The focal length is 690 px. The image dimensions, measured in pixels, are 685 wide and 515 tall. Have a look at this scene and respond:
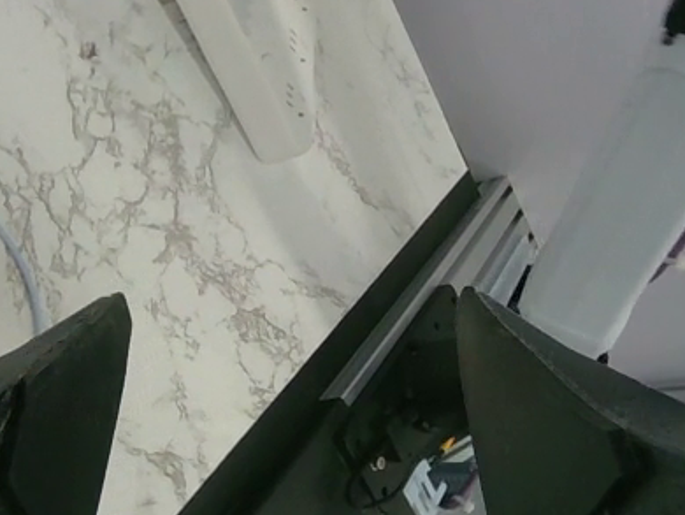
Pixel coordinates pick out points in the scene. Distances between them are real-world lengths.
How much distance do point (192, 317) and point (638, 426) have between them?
322 mm

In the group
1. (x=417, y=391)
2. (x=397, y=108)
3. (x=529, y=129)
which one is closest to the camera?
(x=417, y=391)

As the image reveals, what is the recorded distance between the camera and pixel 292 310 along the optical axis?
0.449 metres

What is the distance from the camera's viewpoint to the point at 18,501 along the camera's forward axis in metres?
0.090

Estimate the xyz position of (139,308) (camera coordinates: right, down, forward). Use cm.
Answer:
(-10.6, 2.7, 35.6)

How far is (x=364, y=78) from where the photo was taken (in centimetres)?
57.1

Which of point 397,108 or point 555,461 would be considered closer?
point 555,461

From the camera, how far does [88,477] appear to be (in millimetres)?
119

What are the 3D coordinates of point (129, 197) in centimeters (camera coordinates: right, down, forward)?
(-11.5, -3.2, 36.3)

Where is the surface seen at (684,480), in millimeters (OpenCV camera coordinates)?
(31, 20, 65)

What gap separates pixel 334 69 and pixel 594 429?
48.8 cm

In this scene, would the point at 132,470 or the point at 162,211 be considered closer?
the point at 132,470

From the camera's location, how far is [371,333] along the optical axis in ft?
1.695

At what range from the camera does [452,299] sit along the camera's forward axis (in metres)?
0.594

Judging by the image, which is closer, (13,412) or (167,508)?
(13,412)

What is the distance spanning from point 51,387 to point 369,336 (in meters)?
0.418

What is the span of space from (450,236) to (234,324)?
0.969 feet

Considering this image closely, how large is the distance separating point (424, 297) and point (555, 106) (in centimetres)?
26.6

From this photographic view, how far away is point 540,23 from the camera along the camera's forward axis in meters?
0.660

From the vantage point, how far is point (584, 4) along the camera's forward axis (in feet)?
2.082

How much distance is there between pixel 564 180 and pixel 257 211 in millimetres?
409

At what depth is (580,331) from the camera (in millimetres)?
404

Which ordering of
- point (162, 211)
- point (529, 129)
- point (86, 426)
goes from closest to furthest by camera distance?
point (86, 426), point (162, 211), point (529, 129)
